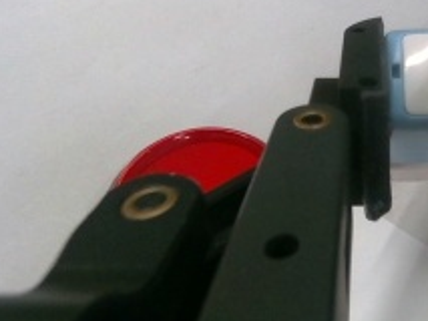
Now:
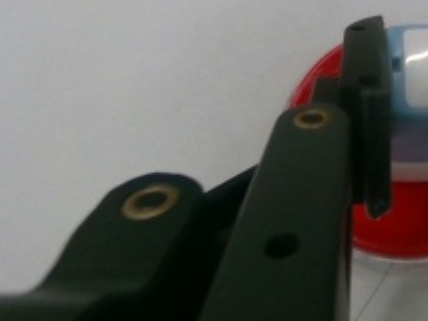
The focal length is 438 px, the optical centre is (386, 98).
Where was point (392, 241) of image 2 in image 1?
hidden
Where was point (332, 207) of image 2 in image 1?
on the gripper
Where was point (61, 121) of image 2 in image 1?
out of view
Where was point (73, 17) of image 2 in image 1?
out of view
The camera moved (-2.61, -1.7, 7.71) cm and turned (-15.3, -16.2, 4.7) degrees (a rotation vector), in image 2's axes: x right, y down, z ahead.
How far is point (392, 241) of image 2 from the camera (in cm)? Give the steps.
In image 1: hidden, so can't triangulate
Depth by eye ≈ 12.1 cm
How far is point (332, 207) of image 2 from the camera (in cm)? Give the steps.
In image 1: it moves with the camera, so can't triangulate
Depth by eye ≈ 5.9 cm
